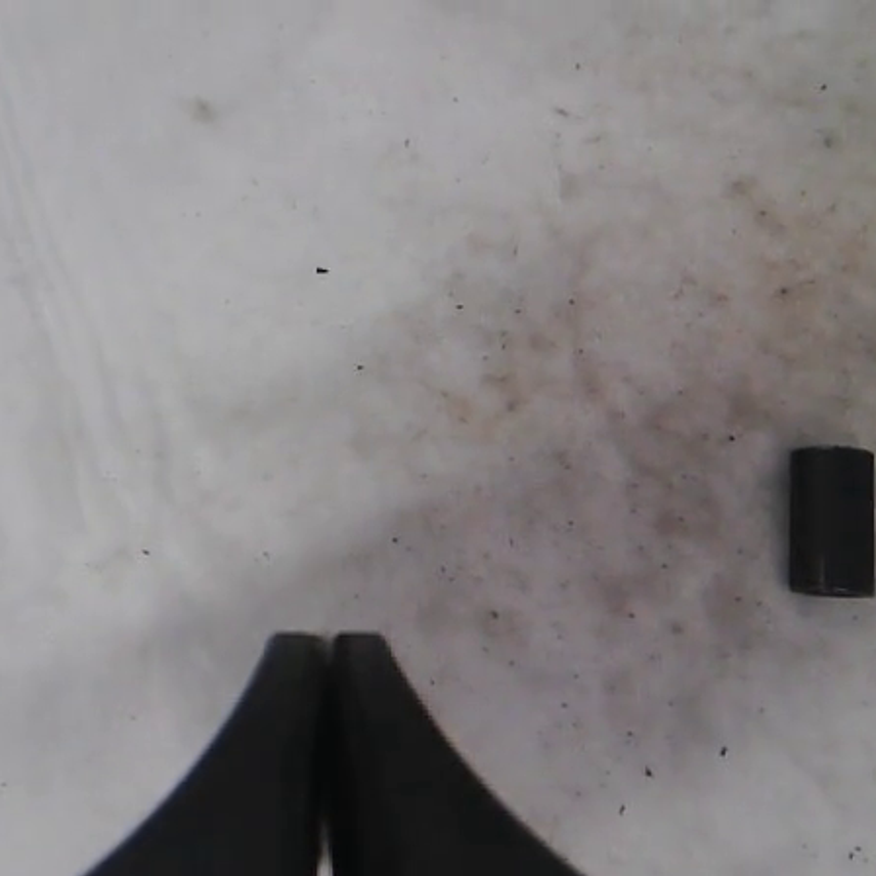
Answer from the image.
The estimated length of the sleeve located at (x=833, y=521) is 0.03 m.
